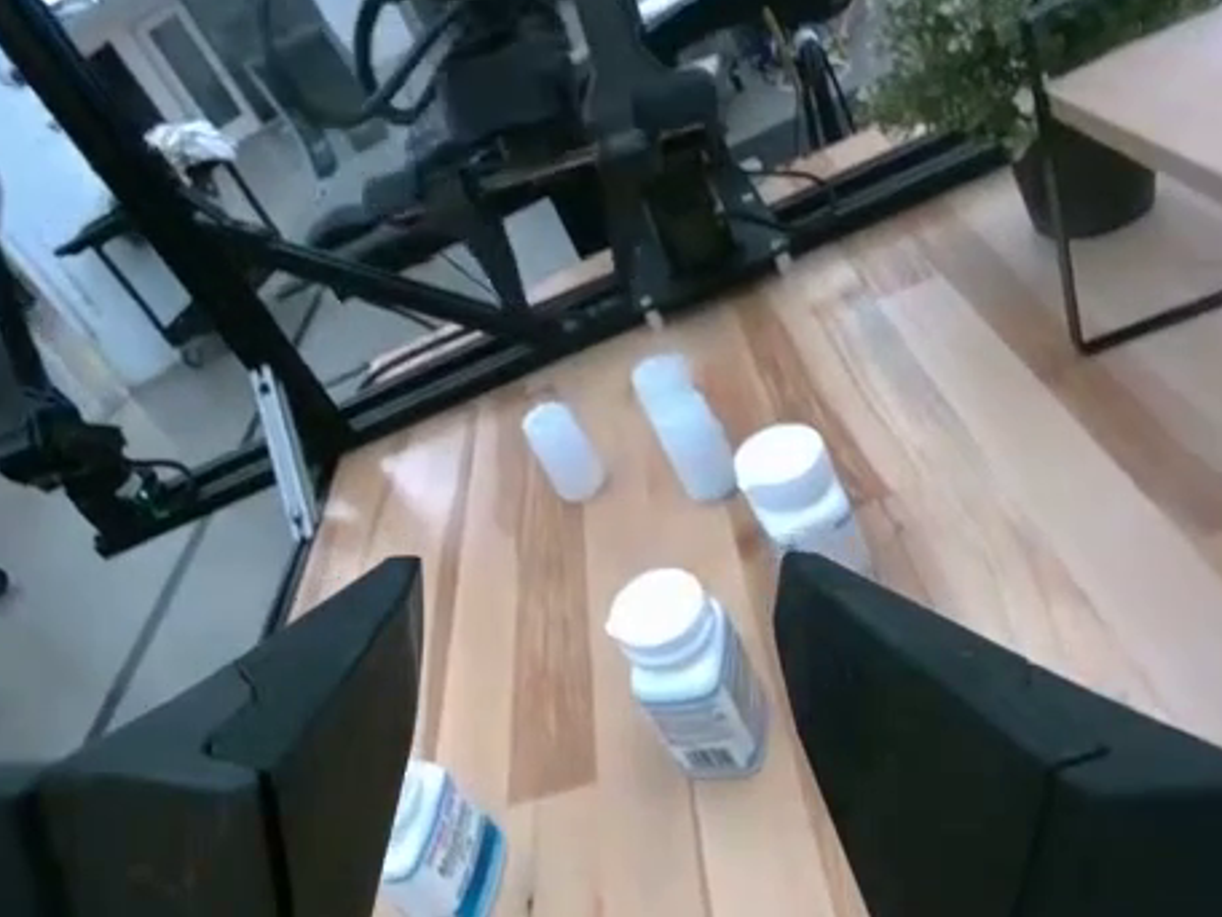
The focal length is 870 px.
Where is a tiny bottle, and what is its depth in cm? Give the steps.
Pixel: (783, 465)
Edges: (761, 525), (842, 489)
Apparent span = √((842 − 761)² + (525 − 489)²) = 89 px
Real span ≈ 3.8 cm
Depth = focal length × real span ÷ apparent span = 870 × 3.8 ÷ 89 = 37.1 cm
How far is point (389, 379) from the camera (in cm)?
83.4
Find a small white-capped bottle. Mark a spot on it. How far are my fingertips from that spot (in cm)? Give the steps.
Where the fingertips would meet: at (603, 597), depth ≈ 10.9 cm
Small white-capped bottle: at (700, 695), depth ≈ 33.8 cm
Forward = object depth − fingertip depth = 33.8 − 10.9 = 22.9 cm
Right of the fingertips ≈ 6.0 cm
Down from the fingertips ≈ 7.8 cm
Total distance = √(forward² + right² + down²) = √(22.9² + 6.0² + 7.8²) = 24.9 cm
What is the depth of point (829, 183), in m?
0.709
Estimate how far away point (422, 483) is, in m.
0.698
